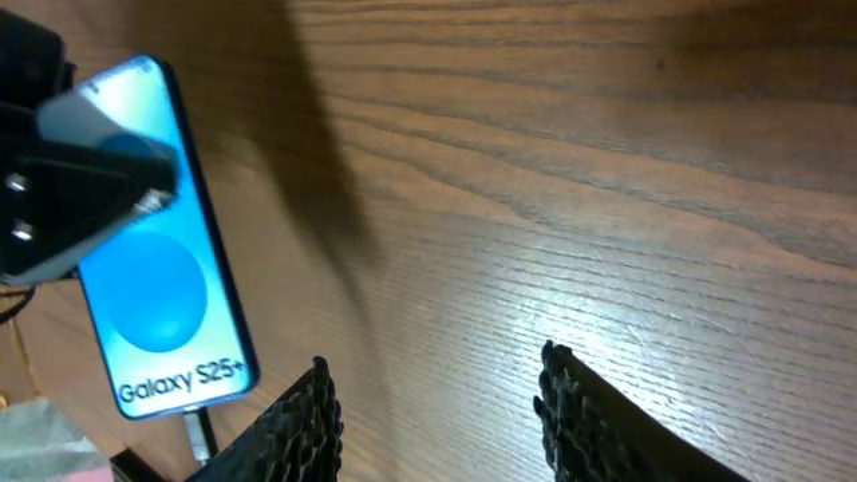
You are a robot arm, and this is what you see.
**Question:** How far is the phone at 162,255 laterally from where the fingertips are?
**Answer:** 11.6 cm to the left

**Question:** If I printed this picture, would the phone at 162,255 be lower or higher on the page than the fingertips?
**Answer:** higher

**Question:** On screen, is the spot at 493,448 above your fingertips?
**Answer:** no

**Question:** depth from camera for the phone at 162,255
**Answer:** 19.1 cm

